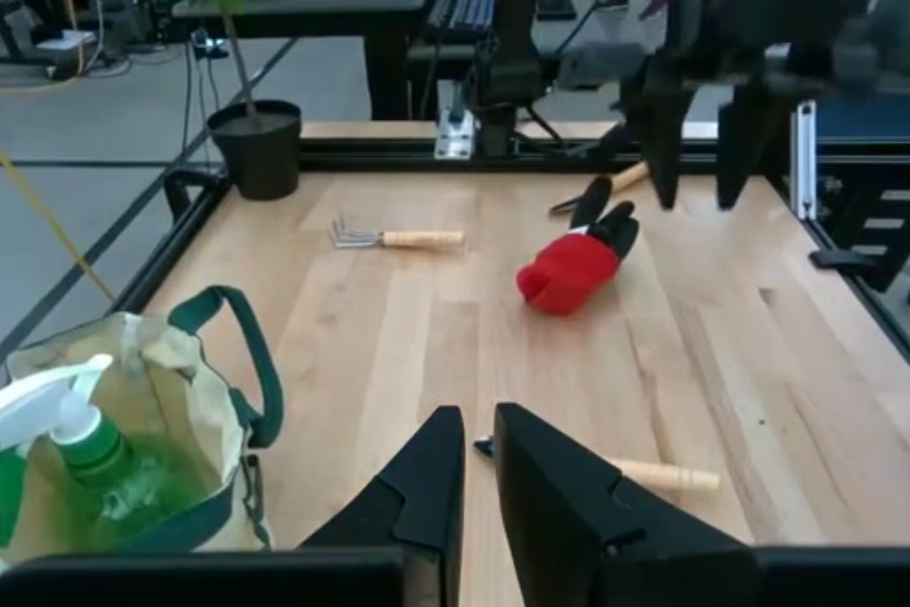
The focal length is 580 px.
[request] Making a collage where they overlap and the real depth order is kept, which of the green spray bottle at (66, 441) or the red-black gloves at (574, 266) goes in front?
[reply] the green spray bottle
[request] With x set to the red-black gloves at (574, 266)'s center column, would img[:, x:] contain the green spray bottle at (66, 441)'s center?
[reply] no
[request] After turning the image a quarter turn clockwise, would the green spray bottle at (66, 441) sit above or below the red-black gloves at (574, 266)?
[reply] above
